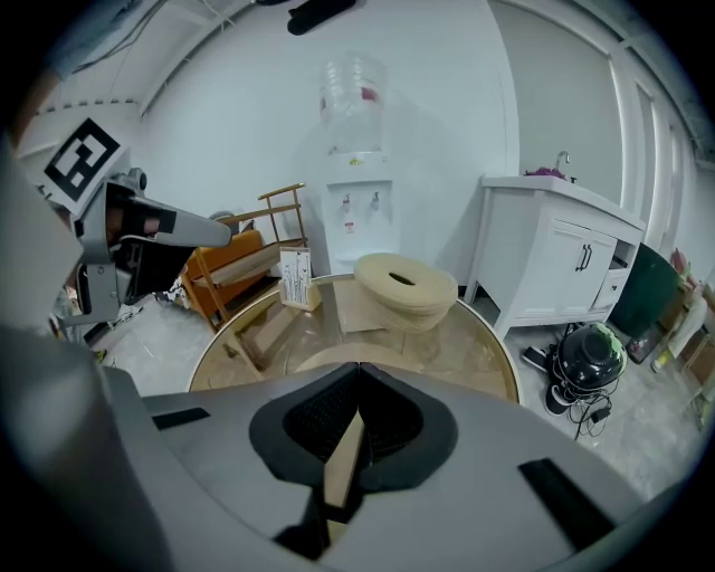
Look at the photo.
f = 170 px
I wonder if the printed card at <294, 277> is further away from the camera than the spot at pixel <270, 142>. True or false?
false
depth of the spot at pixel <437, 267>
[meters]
Around 1.039 m.
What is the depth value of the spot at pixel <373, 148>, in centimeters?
About 58.4 cm.
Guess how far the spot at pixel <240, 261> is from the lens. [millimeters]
Its depth is about 784 mm.
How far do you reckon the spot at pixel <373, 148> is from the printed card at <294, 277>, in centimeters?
Straight line: 59.9 cm.
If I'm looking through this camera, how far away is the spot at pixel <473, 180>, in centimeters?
Its depth is about 75.8 cm.
